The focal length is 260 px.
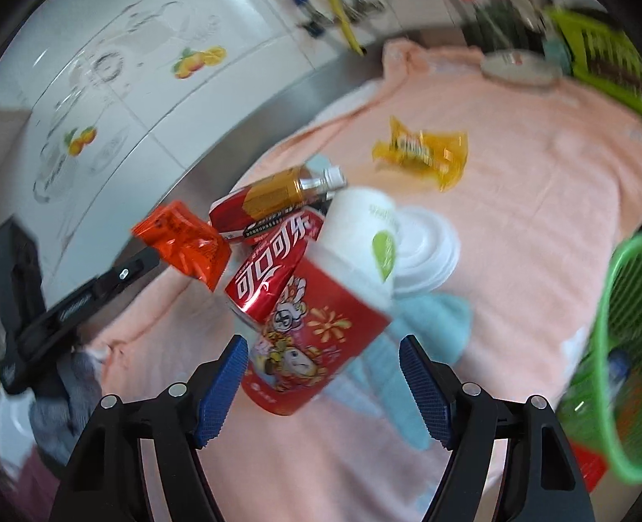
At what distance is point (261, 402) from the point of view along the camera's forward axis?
15.6cm

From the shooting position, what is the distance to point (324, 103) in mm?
445

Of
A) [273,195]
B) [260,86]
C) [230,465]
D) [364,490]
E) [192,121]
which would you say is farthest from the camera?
[260,86]

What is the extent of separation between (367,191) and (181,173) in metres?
0.374

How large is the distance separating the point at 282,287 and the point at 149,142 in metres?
0.371

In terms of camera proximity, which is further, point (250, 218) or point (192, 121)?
point (192, 121)

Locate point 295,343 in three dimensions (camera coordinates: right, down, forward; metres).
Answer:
(-0.016, 0.050, 0.151)

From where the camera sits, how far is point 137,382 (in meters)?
0.311

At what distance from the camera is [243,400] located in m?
0.215

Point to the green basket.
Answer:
(623,356)

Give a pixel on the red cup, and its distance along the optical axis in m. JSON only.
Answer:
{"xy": [314, 344], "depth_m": 0.148}

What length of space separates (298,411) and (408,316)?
0.118 meters

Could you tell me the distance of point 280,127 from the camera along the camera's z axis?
430 mm

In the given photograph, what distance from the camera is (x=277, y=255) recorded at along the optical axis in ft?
0.696

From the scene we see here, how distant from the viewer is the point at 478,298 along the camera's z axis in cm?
16.8

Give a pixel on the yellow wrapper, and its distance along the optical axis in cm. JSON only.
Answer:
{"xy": [422, 153], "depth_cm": 23.5}

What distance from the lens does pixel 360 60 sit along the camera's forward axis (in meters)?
0.431

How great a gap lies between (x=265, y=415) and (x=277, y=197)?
8.97 inches

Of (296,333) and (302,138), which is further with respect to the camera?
(302,138)

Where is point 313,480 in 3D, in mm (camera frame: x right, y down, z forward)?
(-5, 166, 142)
